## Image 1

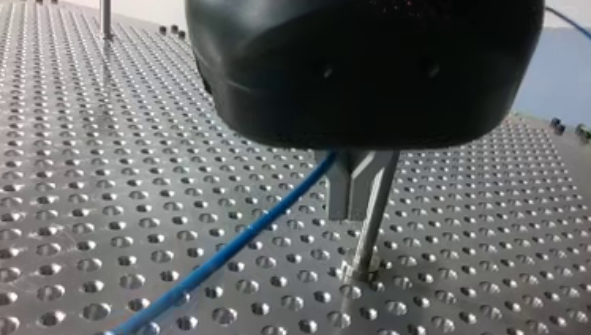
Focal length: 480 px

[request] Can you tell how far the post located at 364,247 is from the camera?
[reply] approx. 214 millimetres
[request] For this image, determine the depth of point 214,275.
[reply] approx. 200 millimetres
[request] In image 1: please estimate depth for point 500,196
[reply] approx. 332 millimetres
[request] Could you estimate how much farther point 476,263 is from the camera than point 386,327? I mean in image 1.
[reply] approx. 58 millimetres
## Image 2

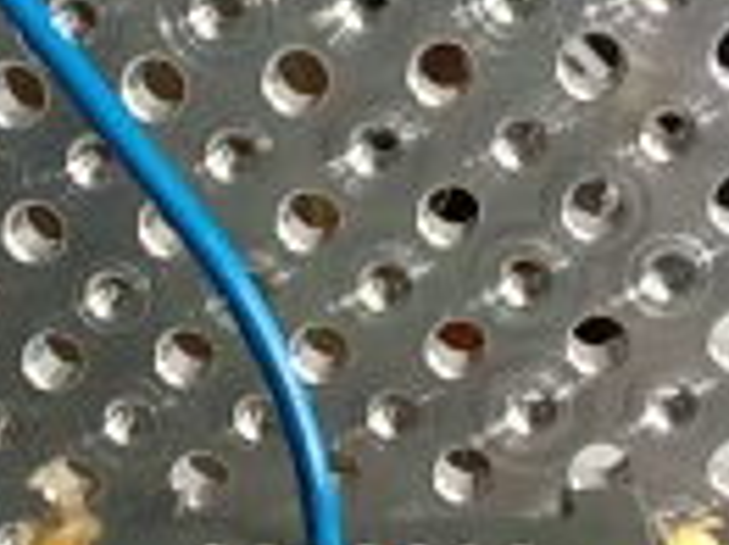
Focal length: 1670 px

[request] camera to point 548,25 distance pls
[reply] approx. 226 millimetres
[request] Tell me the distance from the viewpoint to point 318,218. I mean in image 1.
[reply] approx. 261 millimetres
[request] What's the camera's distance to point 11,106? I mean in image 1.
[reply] approx. 337 millimetres
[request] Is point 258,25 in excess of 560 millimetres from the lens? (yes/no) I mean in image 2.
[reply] no
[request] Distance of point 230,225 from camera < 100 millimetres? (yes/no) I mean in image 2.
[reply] no
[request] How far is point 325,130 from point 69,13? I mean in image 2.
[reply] approx. 39 millimetres
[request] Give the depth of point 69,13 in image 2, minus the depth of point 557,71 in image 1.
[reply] -564 millimetres
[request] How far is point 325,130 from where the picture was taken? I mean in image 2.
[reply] approx. 233 millimetres
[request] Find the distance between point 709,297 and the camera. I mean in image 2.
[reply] approx. 235 millimetres
